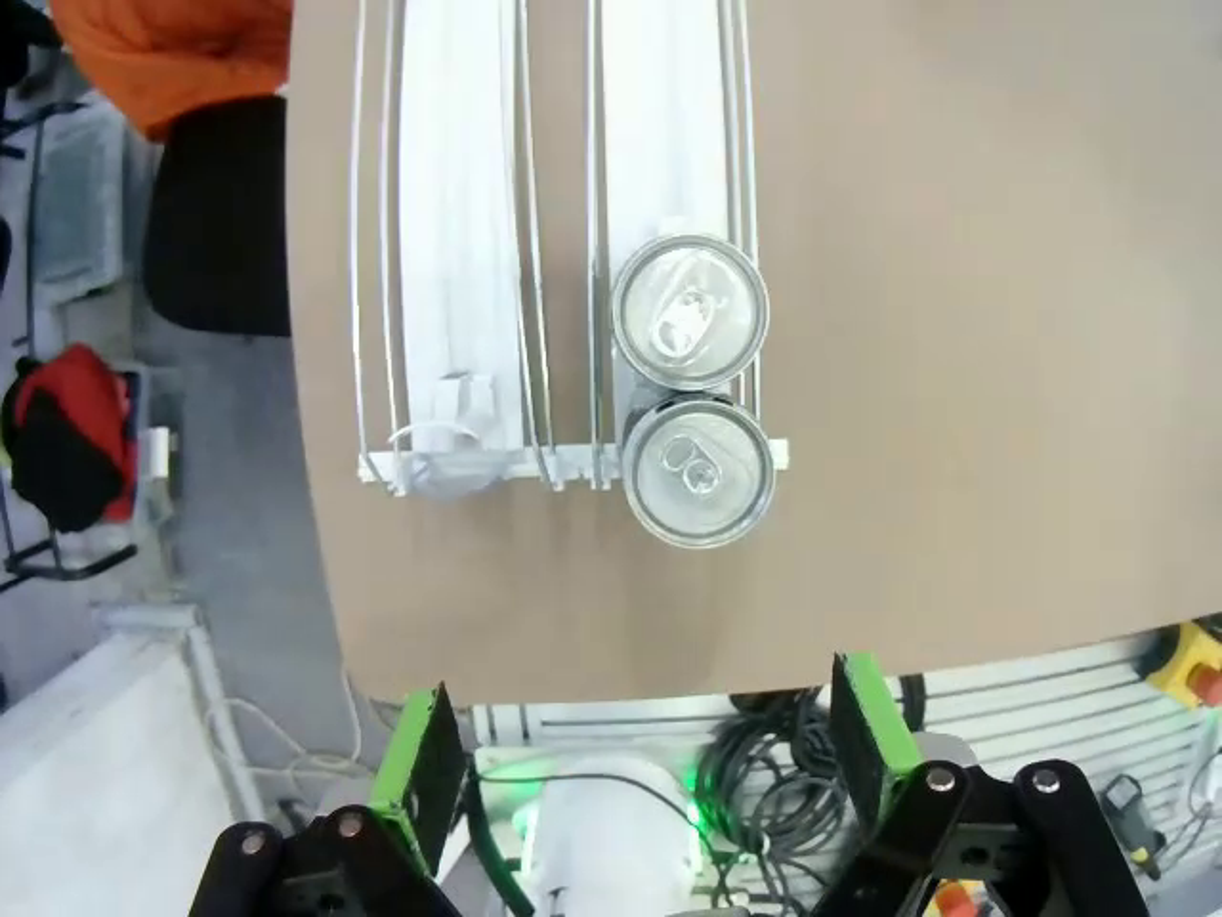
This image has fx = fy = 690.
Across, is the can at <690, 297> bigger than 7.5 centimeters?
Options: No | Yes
No
